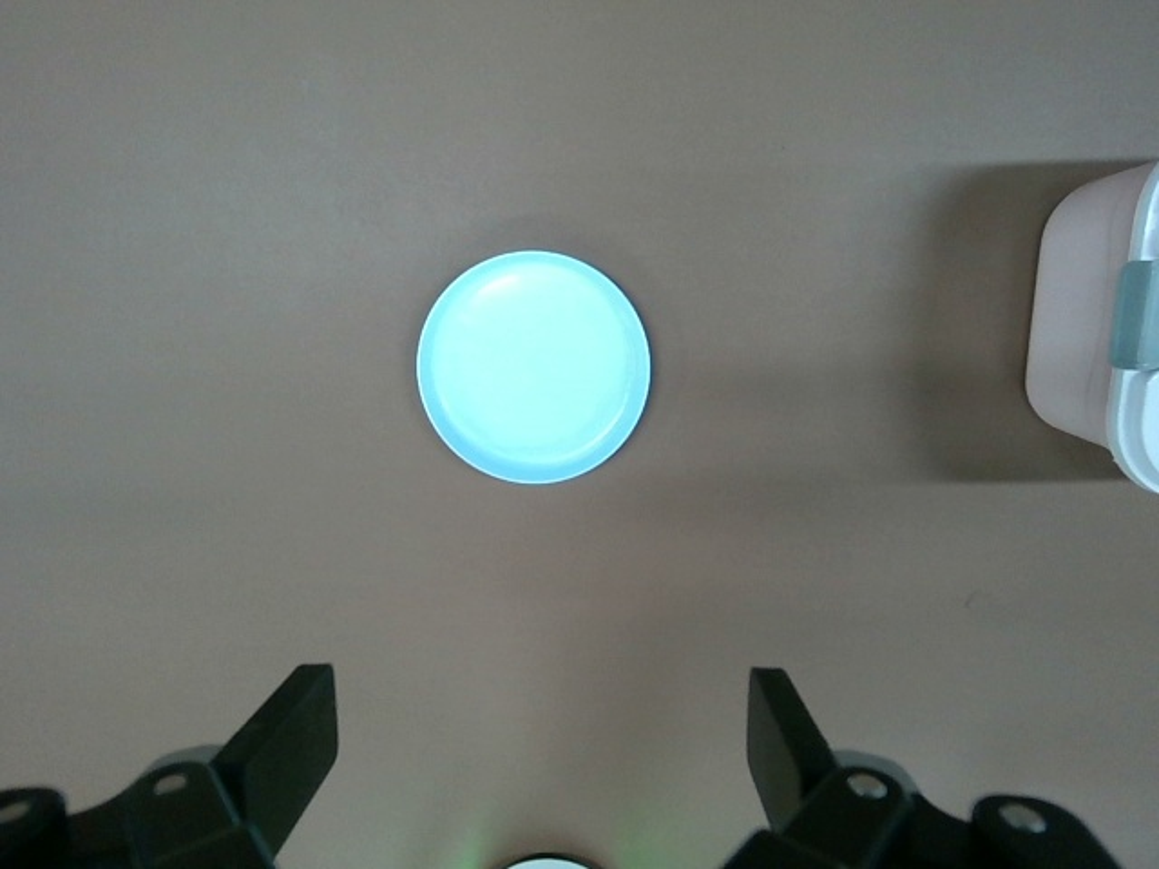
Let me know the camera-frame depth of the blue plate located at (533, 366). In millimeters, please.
573 millimeters

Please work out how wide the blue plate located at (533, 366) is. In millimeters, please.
187 millimeters

